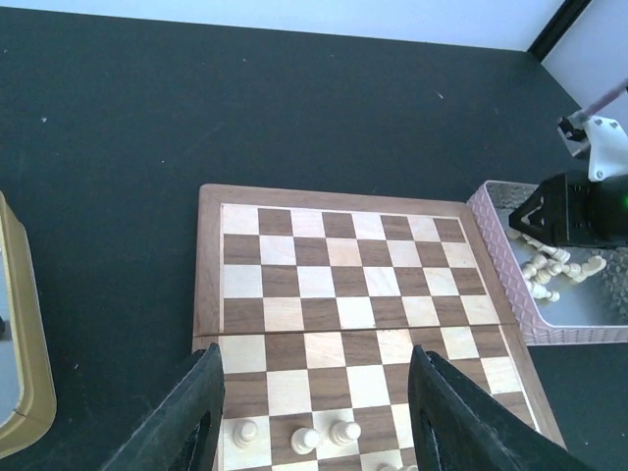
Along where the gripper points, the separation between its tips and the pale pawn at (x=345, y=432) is 96 mm.
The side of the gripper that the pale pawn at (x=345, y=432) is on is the right.
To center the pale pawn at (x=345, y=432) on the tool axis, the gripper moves 17 mm right and 147 mm down.
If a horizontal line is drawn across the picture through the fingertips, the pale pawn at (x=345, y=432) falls below it.
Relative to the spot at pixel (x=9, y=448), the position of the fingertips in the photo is higher.
